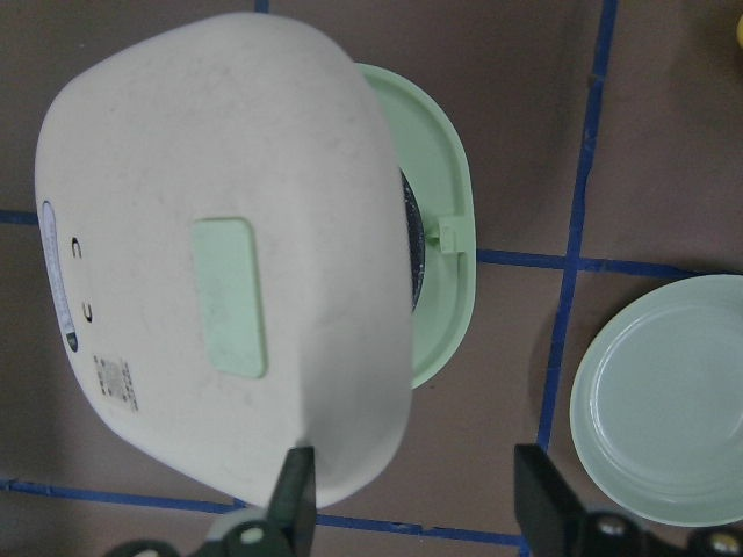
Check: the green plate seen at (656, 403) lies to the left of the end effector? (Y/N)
N.
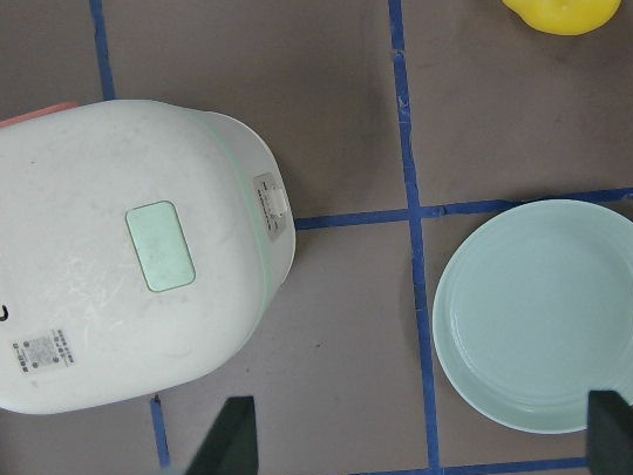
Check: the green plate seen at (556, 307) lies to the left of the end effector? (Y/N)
N.
